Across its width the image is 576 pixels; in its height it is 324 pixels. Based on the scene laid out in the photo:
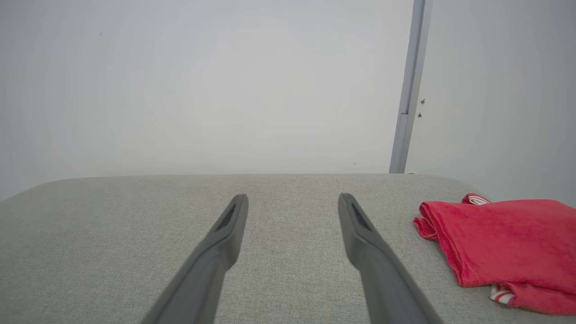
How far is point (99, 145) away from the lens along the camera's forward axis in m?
0.671

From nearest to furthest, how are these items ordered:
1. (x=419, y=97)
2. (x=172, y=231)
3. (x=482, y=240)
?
(x=482, y=240) → (x=172, y=231) → (x=419, y=97)

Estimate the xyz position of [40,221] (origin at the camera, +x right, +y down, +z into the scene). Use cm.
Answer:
(-44.5, 11.3, 38.1)

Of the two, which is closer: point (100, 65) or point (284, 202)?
point (284, 202)

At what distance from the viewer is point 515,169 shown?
28.85 inches

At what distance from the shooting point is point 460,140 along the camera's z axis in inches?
27.65

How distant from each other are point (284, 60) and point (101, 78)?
499 millimetres

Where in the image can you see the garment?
[503, 239]

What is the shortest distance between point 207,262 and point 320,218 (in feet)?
0.919

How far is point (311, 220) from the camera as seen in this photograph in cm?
33.2

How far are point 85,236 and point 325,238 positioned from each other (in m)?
0.362

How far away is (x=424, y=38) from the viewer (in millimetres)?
566

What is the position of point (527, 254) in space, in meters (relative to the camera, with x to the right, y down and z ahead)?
(0.262, 0.104, 0.228)

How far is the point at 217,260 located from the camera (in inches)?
2.94

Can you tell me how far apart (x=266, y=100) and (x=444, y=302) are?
548 mm

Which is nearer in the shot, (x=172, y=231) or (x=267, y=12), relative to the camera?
(x=172, y=231)

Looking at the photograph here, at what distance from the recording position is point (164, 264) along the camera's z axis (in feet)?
0.893

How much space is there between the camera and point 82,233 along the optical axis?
0.337 meters
